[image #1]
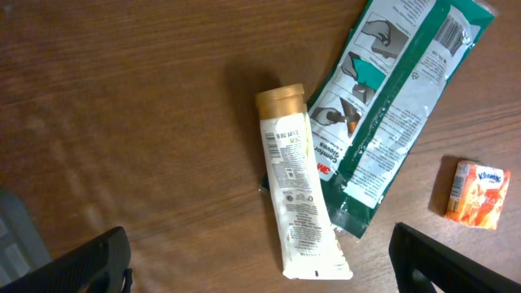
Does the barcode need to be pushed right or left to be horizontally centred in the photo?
left
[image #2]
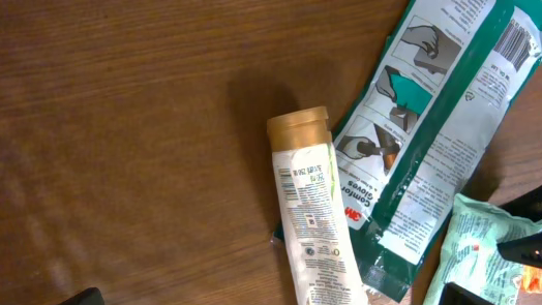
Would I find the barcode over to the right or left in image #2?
right
